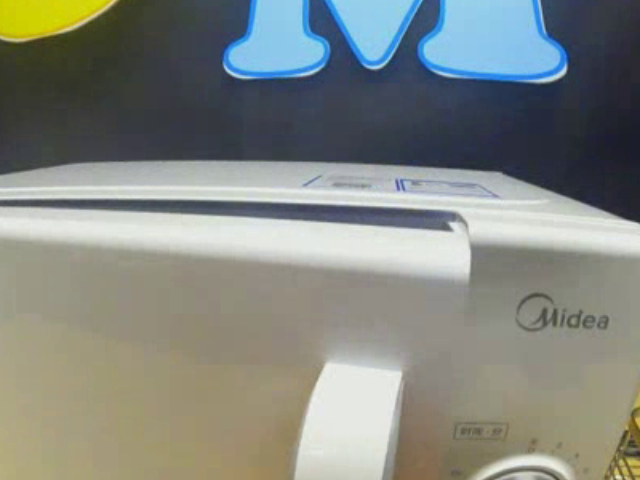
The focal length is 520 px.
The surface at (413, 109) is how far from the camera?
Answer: about 50.8 cm
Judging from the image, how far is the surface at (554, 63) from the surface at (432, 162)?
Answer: about 17.8 cm
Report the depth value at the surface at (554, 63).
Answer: about 46.9 cm
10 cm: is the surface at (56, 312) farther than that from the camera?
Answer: yes
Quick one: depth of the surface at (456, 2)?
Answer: about 47.5 cm
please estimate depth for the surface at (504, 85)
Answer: about 48.4 cm
